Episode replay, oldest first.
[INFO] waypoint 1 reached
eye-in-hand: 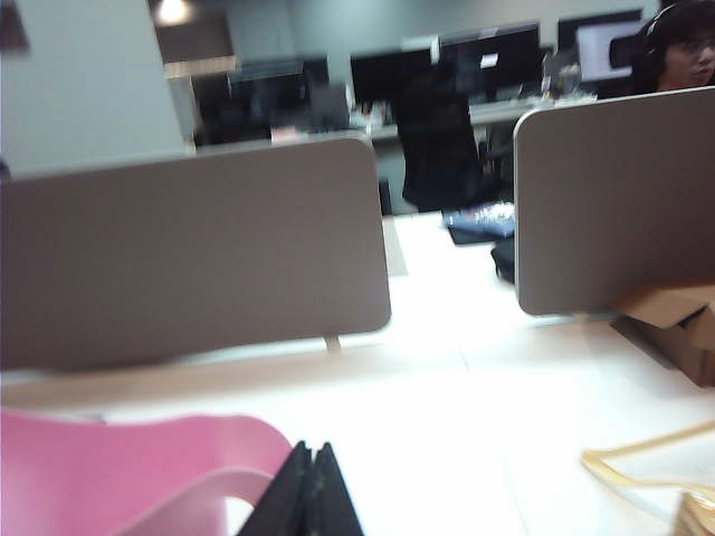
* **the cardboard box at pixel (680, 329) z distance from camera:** 26.3 inches
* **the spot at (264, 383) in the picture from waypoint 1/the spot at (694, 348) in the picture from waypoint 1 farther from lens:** The spot at (264, 383) in the picture from waypoint 1
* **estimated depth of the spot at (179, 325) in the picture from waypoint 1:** 31.9 inches
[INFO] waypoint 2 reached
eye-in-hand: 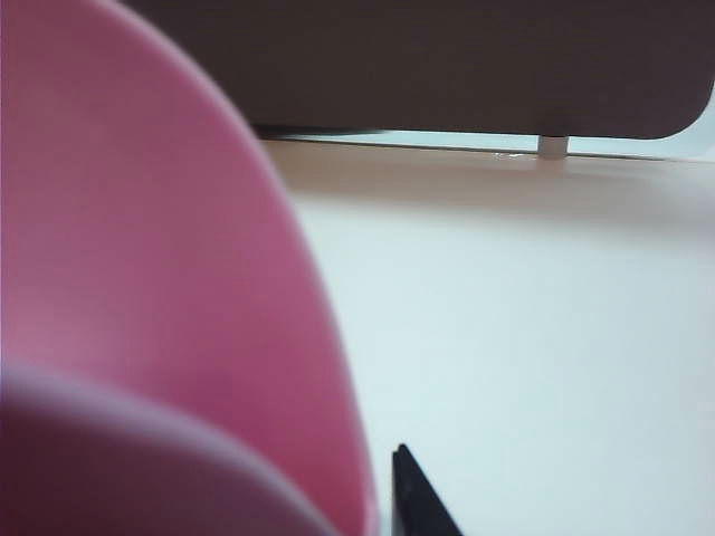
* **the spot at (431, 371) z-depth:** 10.8 inches
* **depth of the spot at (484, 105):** 17.1 inches
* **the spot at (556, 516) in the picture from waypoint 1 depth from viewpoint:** 19.6 inches
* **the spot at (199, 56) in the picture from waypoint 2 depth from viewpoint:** 20.1 inches
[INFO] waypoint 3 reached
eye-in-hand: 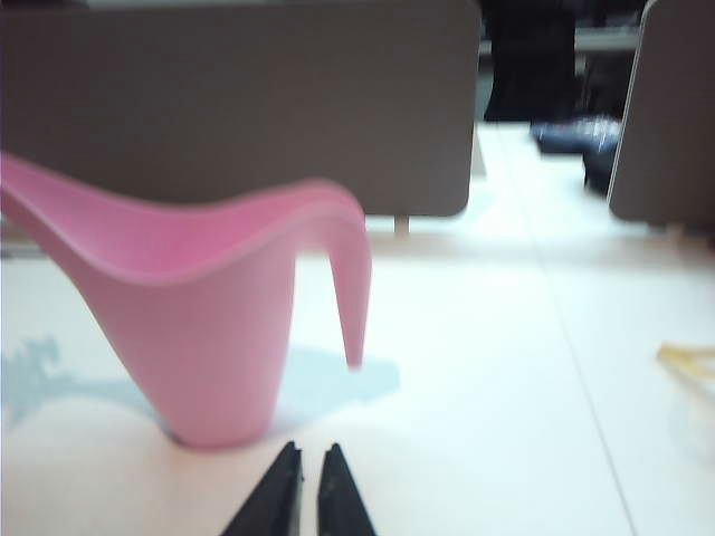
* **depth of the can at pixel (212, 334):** 12.6 inches
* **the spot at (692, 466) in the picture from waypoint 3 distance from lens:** 15.8 inches
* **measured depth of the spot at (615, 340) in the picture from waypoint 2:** 10.8 inches
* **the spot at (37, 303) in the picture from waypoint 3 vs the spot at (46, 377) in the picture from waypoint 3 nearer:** The spot at (46, 377) in the picture from waypoint 3
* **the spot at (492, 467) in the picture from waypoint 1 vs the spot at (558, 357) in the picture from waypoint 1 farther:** The spot at (558, 357) in the picture from waypoint 1
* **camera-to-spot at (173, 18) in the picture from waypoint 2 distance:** 19.4 inches
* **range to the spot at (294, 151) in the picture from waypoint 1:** 28.2 inches
